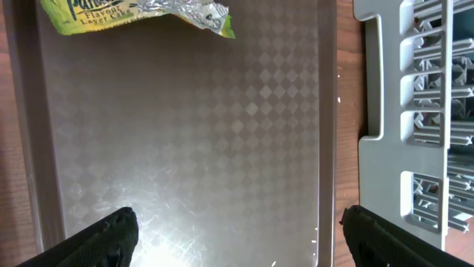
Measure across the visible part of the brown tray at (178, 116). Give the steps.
True size: about 30.5 cm
Edge pixels: (22, 133), (335, 133)
Size in the image = 335 - 22 = 313 px
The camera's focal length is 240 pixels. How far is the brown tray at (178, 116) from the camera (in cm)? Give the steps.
Depth = focal length * true size / size in the image = 240 * 30.5 / 313 = 23.4 cm
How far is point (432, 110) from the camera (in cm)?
24.6
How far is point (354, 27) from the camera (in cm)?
31.0
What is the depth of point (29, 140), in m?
0.187
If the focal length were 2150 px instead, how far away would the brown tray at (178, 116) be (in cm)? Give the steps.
Depth = focal length * true size / size in the image = 2150 * 30.5 / 313 = 209.5 cm
